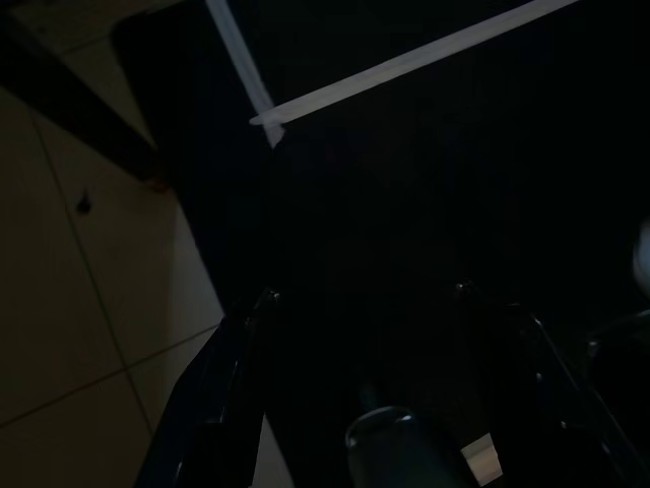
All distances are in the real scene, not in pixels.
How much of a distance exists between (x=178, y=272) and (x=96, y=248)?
13.9 centimetres

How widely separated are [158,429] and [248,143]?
65.6 cm

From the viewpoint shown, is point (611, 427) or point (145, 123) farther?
point (145, 123)

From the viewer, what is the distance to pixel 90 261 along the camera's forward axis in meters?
0.64

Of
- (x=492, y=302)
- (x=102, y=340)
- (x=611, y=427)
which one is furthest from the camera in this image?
(x=102, y=340)

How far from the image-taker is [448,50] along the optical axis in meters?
0.74

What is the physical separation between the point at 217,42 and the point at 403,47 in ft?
1.09

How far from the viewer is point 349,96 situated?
0.71 m

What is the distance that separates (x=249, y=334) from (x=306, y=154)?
0.62 metres

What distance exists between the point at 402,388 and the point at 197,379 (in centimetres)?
58.0

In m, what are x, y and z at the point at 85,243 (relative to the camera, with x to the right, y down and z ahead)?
(-0.403, 0.008, 0.647)

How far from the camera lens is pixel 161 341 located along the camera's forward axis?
0.62 meters

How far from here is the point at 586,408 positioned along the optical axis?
0.07m

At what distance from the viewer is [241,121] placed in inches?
27.30

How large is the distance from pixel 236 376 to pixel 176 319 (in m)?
0.61

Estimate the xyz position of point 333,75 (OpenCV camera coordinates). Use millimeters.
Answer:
(-7, -284, 719)

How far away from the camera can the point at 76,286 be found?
635mm

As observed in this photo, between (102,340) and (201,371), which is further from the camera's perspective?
(102,340)

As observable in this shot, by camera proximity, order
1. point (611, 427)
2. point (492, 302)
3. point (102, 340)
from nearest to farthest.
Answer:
point (611, 427), point (492, 302), point (102, 340)

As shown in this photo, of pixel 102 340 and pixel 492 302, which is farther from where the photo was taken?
pixel 102 340

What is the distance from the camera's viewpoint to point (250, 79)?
0.71 m

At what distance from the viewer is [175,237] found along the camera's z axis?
0.65 meters

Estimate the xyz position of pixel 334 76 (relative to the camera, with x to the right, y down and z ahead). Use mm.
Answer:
(-5, -282, 719)
